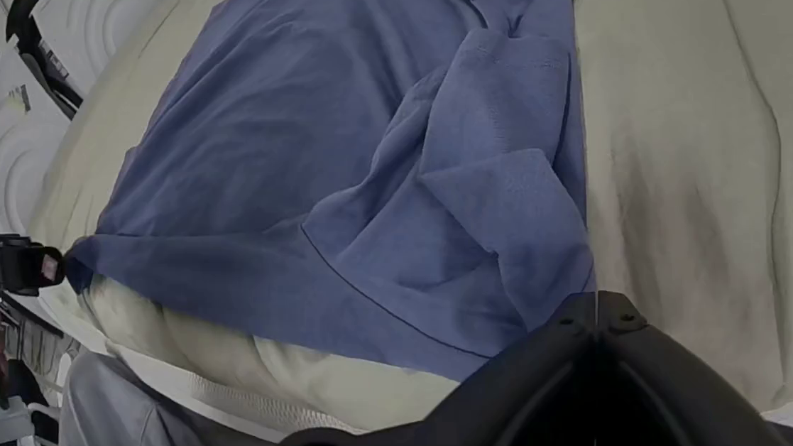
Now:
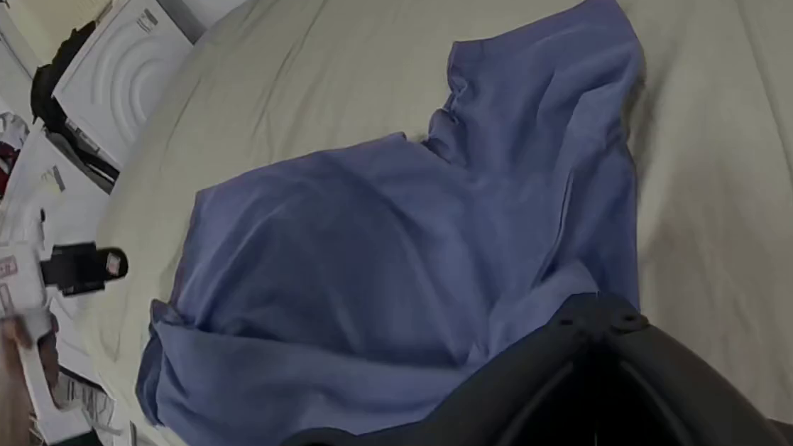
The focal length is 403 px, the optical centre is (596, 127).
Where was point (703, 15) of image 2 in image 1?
out of view
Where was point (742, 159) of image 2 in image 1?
out of view
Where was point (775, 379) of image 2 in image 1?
[716, 144]
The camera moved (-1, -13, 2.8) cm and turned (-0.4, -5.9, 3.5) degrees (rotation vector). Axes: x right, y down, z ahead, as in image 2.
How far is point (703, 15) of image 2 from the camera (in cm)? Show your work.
In image 1: out of view, so can't triangulate
Estimated depth ≈ 34.6 cm
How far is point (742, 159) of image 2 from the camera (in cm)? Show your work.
In image 1: out of view, so can't triangulate
Estimated depth ≈ 25.7 cm
